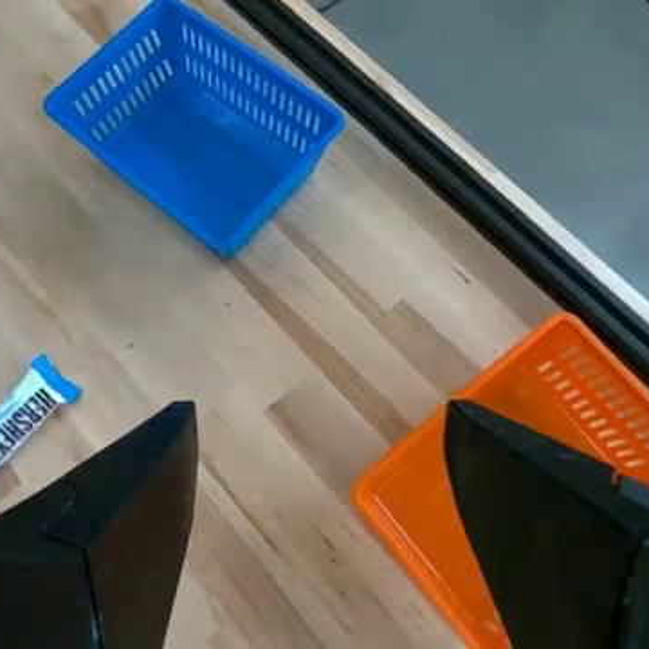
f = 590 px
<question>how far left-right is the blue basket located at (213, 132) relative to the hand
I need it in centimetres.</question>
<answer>Left 5.5 cm</answer>
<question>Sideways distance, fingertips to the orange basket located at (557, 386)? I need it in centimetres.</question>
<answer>Right 15.5 cm</answer>
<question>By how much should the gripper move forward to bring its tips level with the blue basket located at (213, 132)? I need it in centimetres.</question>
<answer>33.4 cm</answer>
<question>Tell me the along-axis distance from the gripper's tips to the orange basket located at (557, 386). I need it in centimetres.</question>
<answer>21.4 cm</answer>
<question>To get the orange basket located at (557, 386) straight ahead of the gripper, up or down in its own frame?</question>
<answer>Down</answer>
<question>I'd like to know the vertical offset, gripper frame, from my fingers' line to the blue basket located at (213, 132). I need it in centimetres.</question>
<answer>Up 3.8 cm</answer>
